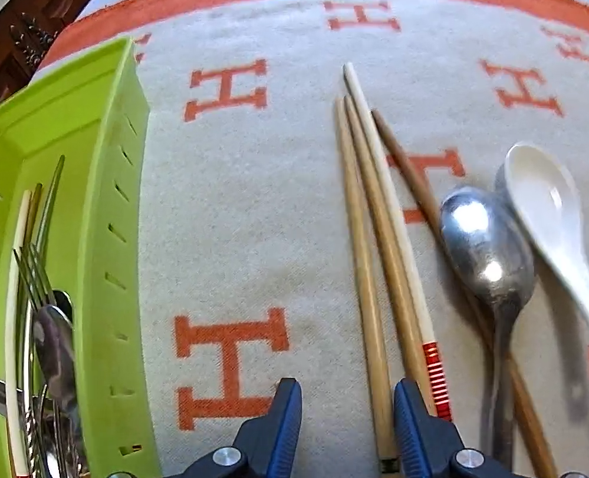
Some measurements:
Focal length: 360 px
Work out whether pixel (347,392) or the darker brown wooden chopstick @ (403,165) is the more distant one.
darker brown wooden chopstick @ (403,165)
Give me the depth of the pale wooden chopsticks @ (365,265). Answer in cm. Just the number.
13.7
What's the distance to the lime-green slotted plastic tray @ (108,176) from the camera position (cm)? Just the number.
12.8
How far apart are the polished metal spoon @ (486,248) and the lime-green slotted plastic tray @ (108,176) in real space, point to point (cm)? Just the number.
14.9
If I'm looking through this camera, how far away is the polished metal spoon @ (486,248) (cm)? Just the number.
12.6
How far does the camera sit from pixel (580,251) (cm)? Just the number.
12.2
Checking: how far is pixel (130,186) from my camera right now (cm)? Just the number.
15.3
